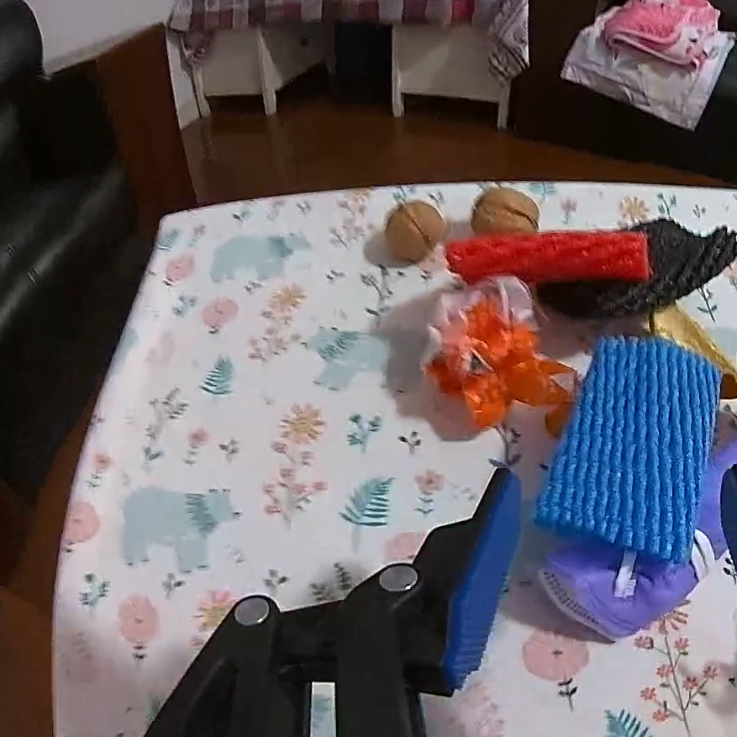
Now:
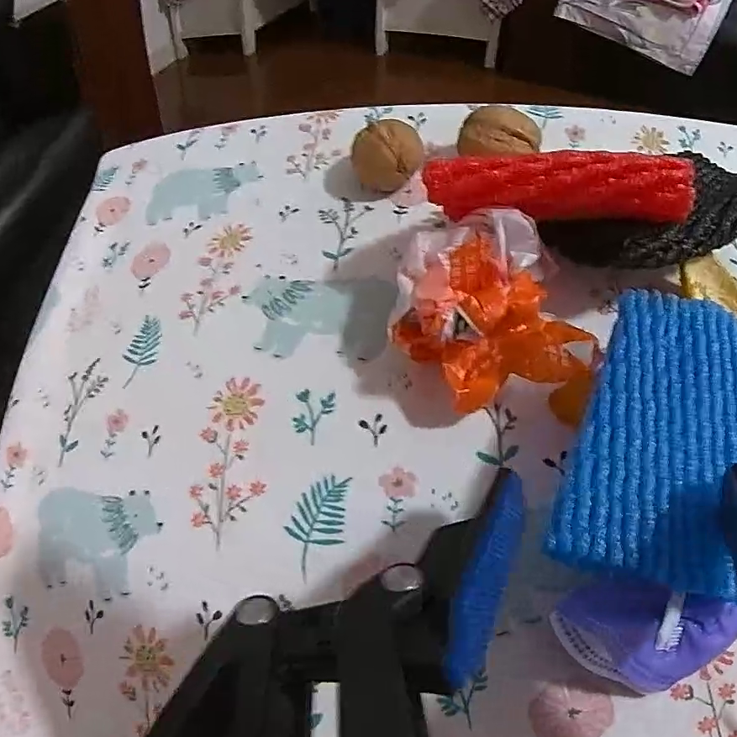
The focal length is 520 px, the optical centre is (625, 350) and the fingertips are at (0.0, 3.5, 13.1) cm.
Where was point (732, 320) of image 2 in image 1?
[681, 354]
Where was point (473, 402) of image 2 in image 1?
[486, 421]
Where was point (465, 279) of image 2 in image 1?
[478, 329]
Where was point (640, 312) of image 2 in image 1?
[608, 352]
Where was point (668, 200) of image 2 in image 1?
[629, 266]
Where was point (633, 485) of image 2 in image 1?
[598, 474]
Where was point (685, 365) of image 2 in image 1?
[641, 391]
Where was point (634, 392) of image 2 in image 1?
[599, 411]
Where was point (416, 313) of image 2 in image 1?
[443, 355]
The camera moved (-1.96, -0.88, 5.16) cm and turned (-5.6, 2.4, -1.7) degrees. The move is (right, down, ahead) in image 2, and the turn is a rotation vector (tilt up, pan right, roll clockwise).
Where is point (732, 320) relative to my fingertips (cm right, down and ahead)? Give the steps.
In image 1: (681, 354)
Lens distortion: small
Without the rotation = (681, 354) rotated by (5.6, -2.4, 1.7) degrees = (660, 304)
Parallax in x = 660 - 732 = -72 px
Pixels from centre = 660 - 625 = 35 px
Depth = (focal length * move right - pixels from centre * move ahead) / parallax = (520 * (-1.96) - 35 * 5.16) / (-72) = (-1019.2 - 180.6) / (-72) = -1199.8 / (-72) = 16.7 cm
Right of the camera = (x - centre x) * depth / focal length = (732 - 625) * 16.7 / 520 = 3.4 cm
Down from the camera = (y - centre y) * depth / focal length = (320 - 350) * 16.7 / 520 = -1.0 cm
From the fingertips = (right, down, depth) - fingertips = (3.4, -1.0, 16.7) - (0.0, 3.5, 13.1) = (3.4, -4.5, 3.6) cm
Would the fingertips close on that exact spot? no
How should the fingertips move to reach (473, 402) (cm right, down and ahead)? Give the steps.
In image 1: (486, 421)
Lens distortion: small
Without the rotation = (486, 421) rotated by (5.6, -2.4, 1.7) degrees = (462, 366)
Parallax in y = 366 - 402 = -36 px
Pixels from centre = 366 - 350 = 16 px
Depth = (focal length * move down - pixels from centre * move ahead) / parallax = (520 * (-0.88) - 16 * 5.16) / (-36) = (-457.6 - 82.56) / (-36) = -540.16 / (-36) = 15.0 cm
Right of the camera ≈ -4.5 cm
Down from the camera ≈ 1.6 cm
From the fingertips = (right, down, depth) - fingertips = (-4.5, 1.6, 15.0) - (0.0, 3.5, 13.1) = (-4.5, -1.9, 1.9) cm
Would the fingertips close on that exact spot? no
